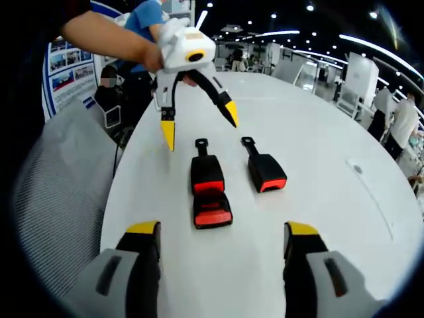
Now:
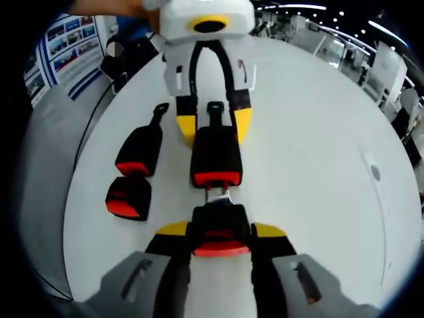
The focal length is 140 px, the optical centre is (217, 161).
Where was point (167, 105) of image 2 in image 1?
[205, 139]
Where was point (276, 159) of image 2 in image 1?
[296, 172]
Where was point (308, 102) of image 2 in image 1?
[302, 131]
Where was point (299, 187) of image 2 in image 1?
[313, 185]
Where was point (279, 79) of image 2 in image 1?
[278, 116]
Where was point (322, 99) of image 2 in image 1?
[310, 127]
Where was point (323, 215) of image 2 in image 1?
[331, 198]
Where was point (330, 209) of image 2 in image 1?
[334, 194]
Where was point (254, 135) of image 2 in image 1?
[278, 159]
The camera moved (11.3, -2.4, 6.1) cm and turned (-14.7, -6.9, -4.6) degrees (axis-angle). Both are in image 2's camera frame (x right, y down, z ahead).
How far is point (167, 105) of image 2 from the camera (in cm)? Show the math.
Same point in image 1: (205, 139)
Lens distortion: too large to triangulate
Depth by eye ≈ 23.6 cm
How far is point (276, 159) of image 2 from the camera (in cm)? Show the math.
Same point in image 1: (296, 172)
Lens distortion: too large to triangulate
Depth by eye ≈ 16.8 cm
